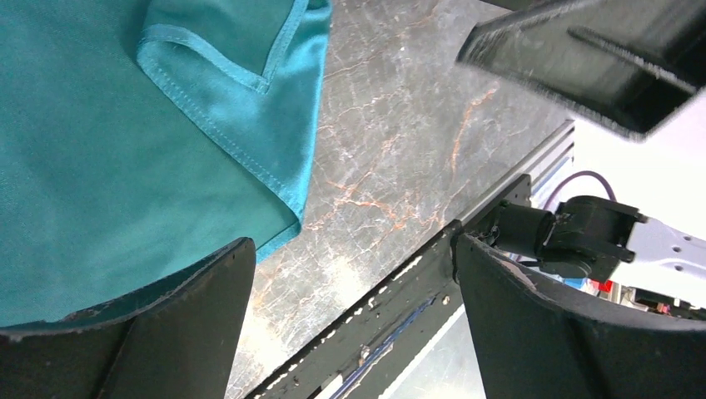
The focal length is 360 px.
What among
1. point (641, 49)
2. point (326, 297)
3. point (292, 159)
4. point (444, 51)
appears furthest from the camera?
point (444, 51)

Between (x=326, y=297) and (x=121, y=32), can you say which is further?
(x=326, y=297)

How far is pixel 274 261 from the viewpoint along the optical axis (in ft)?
0.839

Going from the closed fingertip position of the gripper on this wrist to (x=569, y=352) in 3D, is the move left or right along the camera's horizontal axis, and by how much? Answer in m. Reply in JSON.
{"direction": "right", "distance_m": 0.043}

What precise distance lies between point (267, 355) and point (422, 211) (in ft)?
0.648

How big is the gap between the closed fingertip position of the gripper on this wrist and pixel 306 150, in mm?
114

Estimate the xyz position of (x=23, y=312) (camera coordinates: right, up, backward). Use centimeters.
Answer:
(-15.5, -5.2, -16.5)

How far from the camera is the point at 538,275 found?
0.328 ft

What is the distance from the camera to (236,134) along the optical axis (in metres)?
0.218

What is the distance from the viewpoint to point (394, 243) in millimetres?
346

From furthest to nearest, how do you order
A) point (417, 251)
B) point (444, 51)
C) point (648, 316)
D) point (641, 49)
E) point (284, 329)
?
point (417, 251) > point (444, 51) > point (284, 329) > point (641, 49) > point (648, 316)

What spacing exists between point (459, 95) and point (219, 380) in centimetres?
34.9

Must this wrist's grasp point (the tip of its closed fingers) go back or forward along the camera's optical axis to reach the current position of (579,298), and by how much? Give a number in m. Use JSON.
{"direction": "back", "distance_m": 0.066}

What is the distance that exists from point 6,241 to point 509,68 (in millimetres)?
223

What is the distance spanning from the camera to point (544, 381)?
3.10 inches

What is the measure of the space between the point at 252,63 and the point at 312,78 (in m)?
0.048

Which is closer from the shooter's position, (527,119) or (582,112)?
(582,112)

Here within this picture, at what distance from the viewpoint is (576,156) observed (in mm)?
676

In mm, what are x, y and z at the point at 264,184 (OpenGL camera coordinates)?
(-63, 11, -239)

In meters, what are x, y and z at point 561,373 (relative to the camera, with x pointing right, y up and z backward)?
(0.041, -0.035, -0.072)

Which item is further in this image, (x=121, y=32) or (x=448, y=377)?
(x=448, y=377)

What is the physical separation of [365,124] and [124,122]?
16.8 centimetres

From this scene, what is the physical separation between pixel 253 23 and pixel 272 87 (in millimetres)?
38

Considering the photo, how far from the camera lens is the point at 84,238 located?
17.6 cm

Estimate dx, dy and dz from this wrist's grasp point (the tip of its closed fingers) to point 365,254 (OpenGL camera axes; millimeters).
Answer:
(8, -30, -172)

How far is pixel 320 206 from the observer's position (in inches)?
10.85

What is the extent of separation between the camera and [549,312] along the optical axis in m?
0.077
